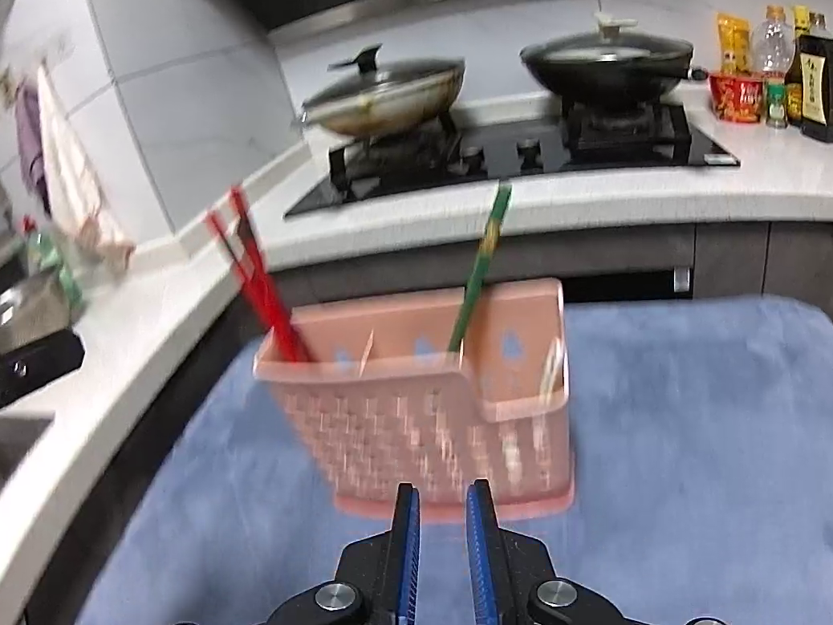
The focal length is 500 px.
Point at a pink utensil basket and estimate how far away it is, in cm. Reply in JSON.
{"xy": [385, 411], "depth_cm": 29.0}
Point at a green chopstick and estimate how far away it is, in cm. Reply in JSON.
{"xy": [492, 230], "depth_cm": 26.8}
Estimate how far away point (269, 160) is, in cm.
103.4
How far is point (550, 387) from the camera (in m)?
0.301
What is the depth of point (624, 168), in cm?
66.7
